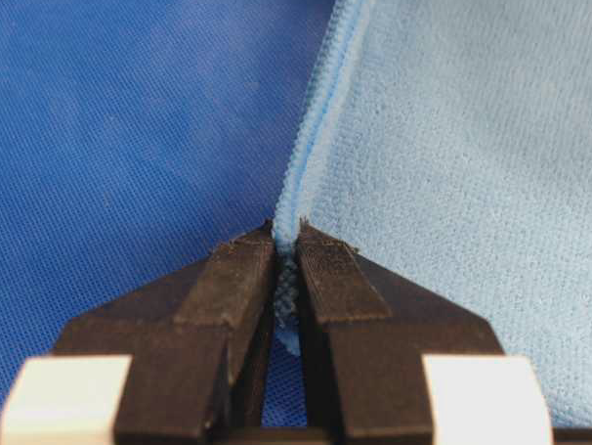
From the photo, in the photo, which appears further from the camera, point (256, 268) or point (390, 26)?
point (390, 26)

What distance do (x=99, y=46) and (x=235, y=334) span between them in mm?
155

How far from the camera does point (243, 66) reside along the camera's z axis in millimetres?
201

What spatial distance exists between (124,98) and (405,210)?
0.097m

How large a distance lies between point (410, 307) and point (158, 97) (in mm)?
132

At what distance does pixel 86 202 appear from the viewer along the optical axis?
7.40 inches

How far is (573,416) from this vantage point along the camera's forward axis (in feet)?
0.519

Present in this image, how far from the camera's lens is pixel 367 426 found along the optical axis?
0.069m

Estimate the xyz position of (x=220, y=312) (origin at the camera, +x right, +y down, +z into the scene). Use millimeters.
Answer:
(-11, 13, 90)

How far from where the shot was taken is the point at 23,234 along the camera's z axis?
0.608ft

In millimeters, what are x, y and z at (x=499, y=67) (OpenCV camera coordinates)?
(62, -47, 191)

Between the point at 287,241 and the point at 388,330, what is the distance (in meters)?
0.054

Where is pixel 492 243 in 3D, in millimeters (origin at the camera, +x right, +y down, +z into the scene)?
(55, 6, 174)

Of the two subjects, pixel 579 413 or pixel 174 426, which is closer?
pixel 174 426

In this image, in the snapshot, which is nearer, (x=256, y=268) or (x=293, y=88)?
(x=256, y=268)

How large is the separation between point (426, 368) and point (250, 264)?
4.7 cm

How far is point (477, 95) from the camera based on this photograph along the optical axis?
0.190m

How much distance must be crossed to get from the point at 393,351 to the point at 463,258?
98 mm

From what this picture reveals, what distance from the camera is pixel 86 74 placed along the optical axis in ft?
0.670

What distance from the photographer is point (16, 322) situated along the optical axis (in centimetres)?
17.5

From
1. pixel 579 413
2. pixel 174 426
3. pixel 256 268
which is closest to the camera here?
pixel 174 426

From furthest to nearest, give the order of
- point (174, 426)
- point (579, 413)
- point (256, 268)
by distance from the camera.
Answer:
1. point (579, 413)
2. point (256, 268)
3. point (174, 426)

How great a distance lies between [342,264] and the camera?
122mm
